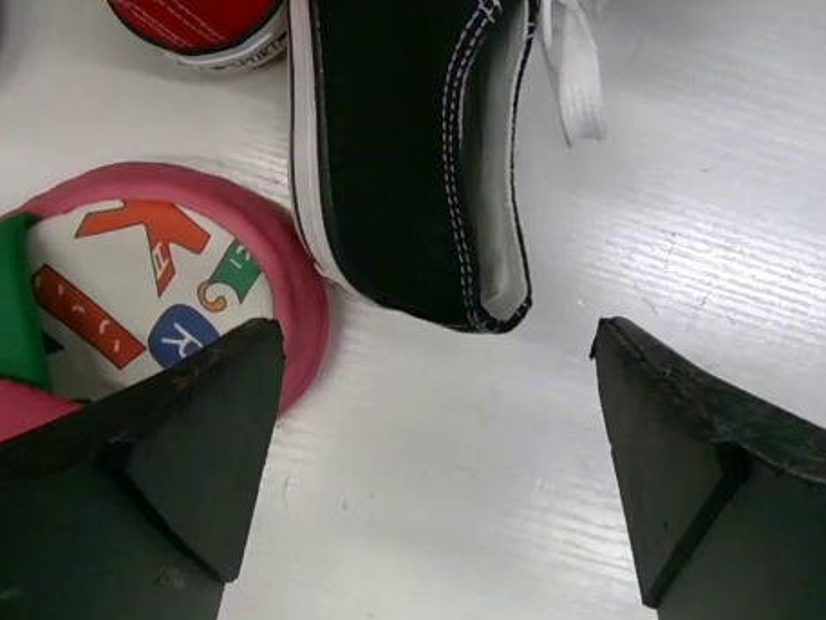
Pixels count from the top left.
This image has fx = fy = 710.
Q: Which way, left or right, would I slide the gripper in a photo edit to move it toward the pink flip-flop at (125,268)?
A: left
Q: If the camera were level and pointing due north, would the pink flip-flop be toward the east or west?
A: west
